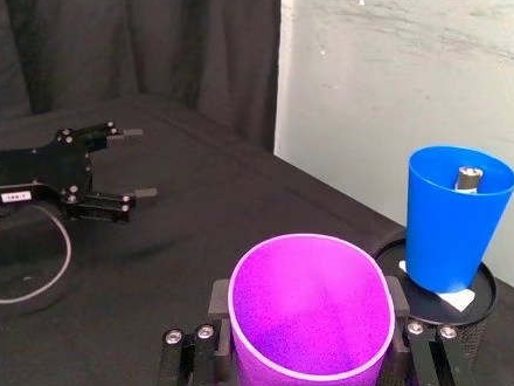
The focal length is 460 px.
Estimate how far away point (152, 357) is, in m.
0.36
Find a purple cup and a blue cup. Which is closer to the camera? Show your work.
Purple cup: pixel (310, 301), depth ≈ 16.7 cm
Blue cup: pixel (452, 225), depth ≈ 26.6 cm
Comparison: 16.7 < 26.6
Closer to the camera: purple cup
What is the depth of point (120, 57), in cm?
85.6
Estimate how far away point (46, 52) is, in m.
0.78
